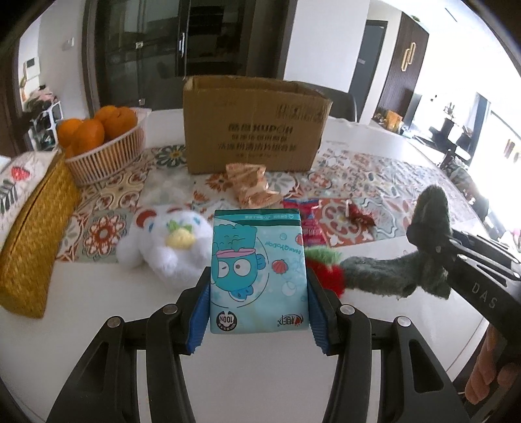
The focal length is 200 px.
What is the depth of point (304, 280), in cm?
9.9
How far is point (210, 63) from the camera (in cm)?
229.1
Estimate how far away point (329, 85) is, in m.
1.271
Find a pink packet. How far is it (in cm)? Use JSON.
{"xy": [309, 221], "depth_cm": 25.4}
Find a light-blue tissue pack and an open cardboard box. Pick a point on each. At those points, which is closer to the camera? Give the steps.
Light-blue tissue pack: pixel (257, 270), depth ≈ 10.0 cm
Open cardboard box: pixel (254, 130), depth ≈ 28.5 cm
Depths: 10.0 < 28.5
Closer: light-blue tissue pack
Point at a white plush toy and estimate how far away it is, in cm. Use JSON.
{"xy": [166, 247], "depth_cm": 16.0}
